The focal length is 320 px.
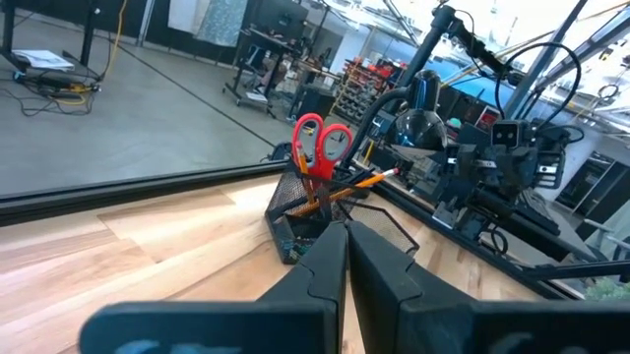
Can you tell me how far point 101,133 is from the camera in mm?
2193

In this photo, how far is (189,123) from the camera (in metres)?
2.864

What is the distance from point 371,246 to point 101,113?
2932mm

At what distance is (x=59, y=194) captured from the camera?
0.312 m

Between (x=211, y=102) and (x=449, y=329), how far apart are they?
12.517 feet

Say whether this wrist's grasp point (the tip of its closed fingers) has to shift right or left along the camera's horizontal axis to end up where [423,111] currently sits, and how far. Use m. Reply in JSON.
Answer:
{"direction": "right", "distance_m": 0.207}

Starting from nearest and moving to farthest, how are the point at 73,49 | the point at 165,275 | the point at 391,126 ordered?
the point at 165,275 < the point at 391,126 < the point at 73,49

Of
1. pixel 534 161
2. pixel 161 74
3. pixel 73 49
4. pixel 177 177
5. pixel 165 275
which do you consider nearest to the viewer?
pixel 165 275

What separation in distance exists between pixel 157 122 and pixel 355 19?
2902 millimetres

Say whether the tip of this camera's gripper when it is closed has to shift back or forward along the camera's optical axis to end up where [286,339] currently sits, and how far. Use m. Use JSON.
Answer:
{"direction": "back", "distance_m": 0.074}

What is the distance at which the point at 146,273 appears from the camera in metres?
0.298

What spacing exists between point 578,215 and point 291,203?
13.851 feet

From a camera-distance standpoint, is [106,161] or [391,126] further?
[106,161]

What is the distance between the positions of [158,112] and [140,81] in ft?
2.609

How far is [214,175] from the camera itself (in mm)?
497

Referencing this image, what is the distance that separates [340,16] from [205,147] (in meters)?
2.780

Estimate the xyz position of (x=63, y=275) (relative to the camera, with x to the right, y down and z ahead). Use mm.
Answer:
(-209, 78, 259)

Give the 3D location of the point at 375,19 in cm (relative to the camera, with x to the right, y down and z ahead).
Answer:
(75.6, -211.2, 413.6)

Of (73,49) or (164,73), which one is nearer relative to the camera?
(73,49)

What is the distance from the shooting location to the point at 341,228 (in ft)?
0.325

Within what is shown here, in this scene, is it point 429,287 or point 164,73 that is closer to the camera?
point 429,287

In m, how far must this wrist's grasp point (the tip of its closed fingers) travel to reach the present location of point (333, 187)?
0.350

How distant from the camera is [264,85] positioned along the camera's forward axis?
14.286 ft

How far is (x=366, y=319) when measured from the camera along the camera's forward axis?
8.0cm

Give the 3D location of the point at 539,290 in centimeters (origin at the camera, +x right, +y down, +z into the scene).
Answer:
(48.2, 23.8, 68.3)

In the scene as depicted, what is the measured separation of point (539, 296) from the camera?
673mm

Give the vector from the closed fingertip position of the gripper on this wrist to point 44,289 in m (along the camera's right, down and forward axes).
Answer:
(-0.220, 0.064, 0.133)
